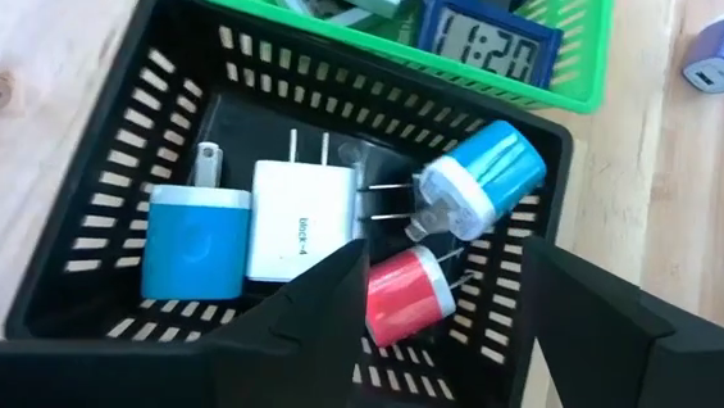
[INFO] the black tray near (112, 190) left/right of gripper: left
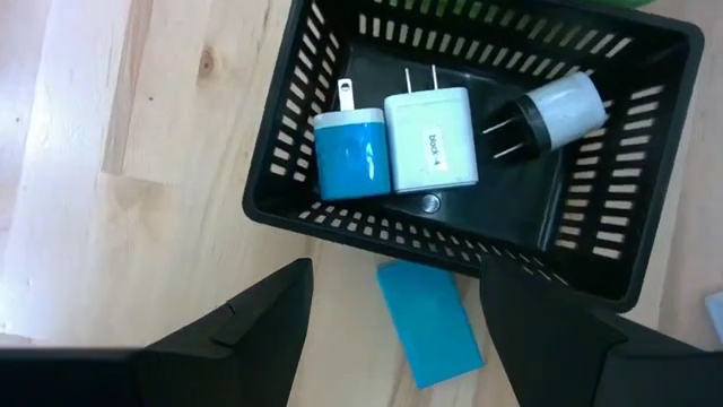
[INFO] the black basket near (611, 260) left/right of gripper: right
